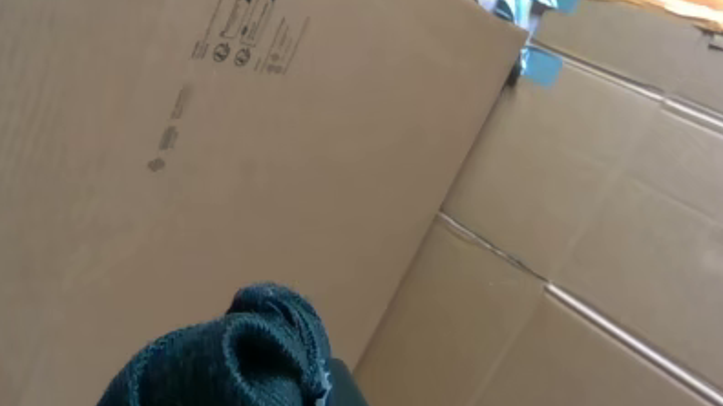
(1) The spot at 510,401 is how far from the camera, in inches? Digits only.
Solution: 36.6
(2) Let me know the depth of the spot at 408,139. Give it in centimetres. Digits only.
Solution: 77.3
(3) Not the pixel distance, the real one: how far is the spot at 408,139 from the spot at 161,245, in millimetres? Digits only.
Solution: 371
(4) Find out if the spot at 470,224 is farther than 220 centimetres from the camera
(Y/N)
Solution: N.
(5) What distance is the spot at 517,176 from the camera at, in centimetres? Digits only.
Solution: 92.9
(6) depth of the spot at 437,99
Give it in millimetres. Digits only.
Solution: 779
